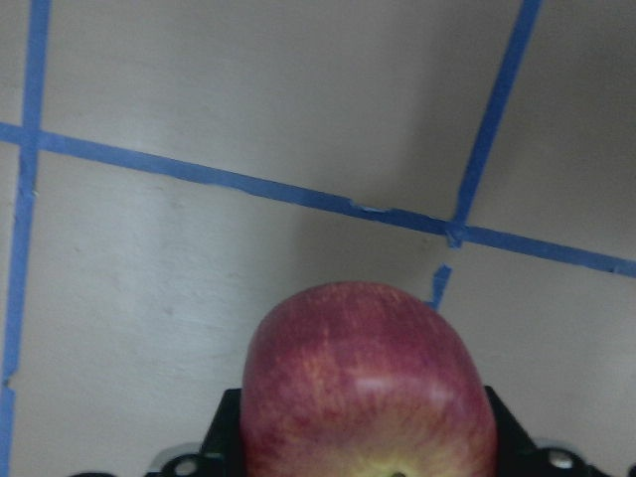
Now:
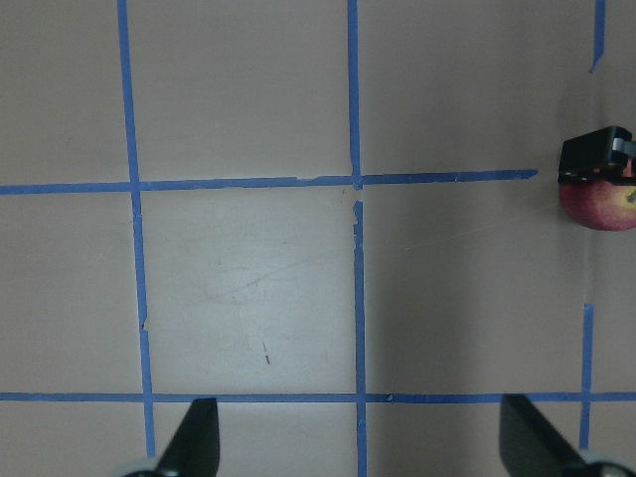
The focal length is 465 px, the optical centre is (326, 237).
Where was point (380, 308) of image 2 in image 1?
hidden
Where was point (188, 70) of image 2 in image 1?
out of view
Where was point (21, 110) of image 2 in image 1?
out of view
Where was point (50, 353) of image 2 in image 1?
out of view
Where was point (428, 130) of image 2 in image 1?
[571, 191]
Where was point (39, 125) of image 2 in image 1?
out of view
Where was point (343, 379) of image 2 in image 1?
out of view
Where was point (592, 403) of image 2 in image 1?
out of view
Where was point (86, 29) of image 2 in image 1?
out of view
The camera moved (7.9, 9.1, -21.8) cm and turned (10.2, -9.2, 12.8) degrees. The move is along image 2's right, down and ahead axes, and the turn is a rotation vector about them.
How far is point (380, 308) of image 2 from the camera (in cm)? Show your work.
Match in image 1: hidden, so can't triangulate
Estimated depth ~ 50.4 cm
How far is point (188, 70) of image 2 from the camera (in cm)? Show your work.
Match in image 1: out of view, so can't triangulate
Estimated depth ~ 47.4 cm
